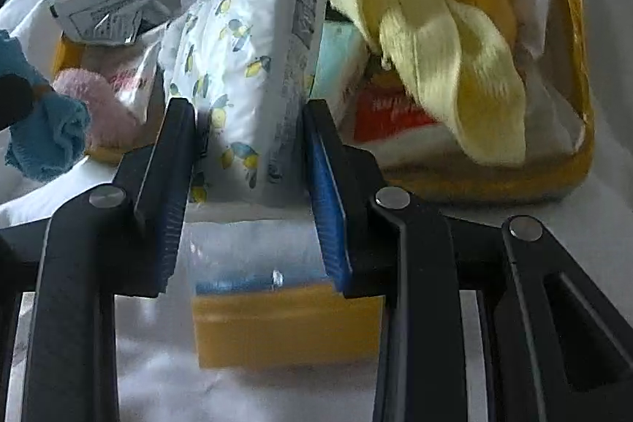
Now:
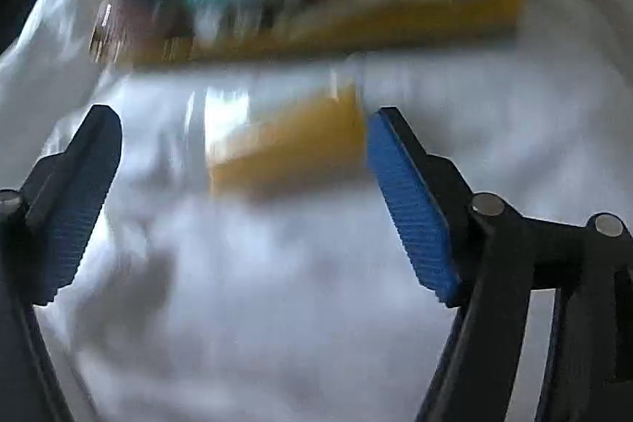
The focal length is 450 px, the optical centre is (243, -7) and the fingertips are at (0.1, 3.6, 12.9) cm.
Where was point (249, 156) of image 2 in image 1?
[246, 319]
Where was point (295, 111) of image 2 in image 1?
[305, 275]
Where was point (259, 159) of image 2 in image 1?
[258, 327]
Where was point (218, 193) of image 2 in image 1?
[205, 360]
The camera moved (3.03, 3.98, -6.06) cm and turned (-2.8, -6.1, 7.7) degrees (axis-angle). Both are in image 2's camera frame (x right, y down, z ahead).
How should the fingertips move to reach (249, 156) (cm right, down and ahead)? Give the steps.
In image 1: (246, 319)
Lens distortion: too large to triangulate
Depth ≈ 18.7 cm
Right of the camera ≈ 0.3 cm
Down from the camera ≈ 7.1 cm
From the fingertips = (right, down, depth) − fingertips = (0.3, 7.1, 18.7) − (0.1, 3.6, 12.9) = (0.2, 3.5, 5.8) cm
Would the fingertips close on that exact spot? no
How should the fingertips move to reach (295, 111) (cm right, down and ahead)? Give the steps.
In image 1: (305, 275)
Lens distortion: too large to triangulate
Depth ≈ 18.5 cm
Right of the camera ≈ 2.2 cm
Down from the camera ≈ 5.0 cm
From the fingertips = (right, down, depth) − fingertips = (2.2, 5.0, 18.5) − (0.1, 3.6, 12.9) = (2.1, 1.4, 5.6) cm
Would the fingertips close on that exact spot? no
